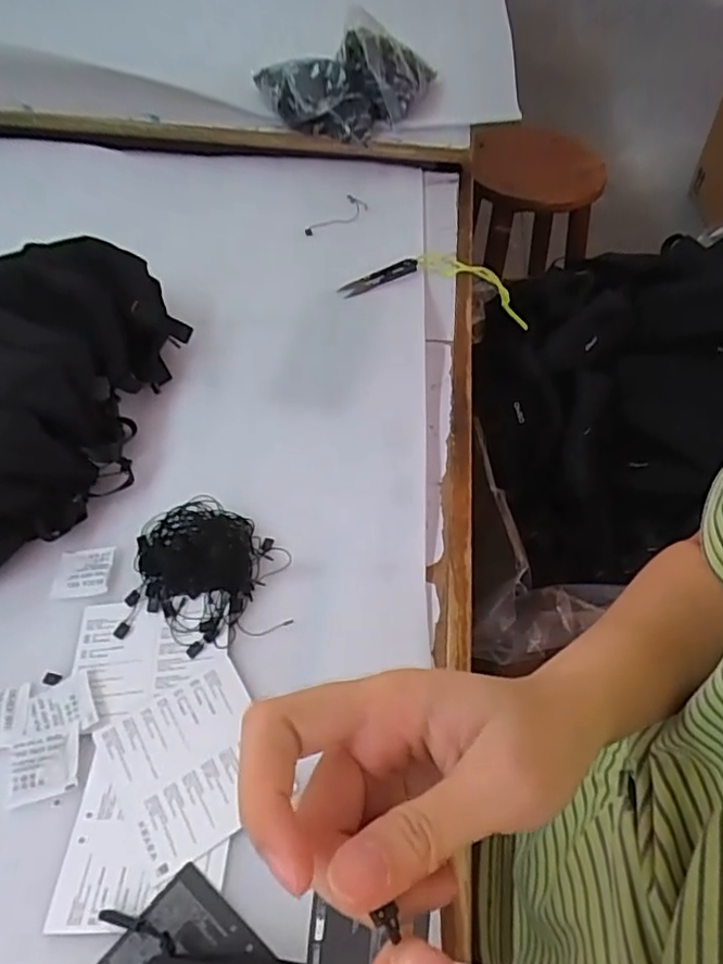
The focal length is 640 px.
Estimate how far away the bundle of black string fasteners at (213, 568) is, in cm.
46.6
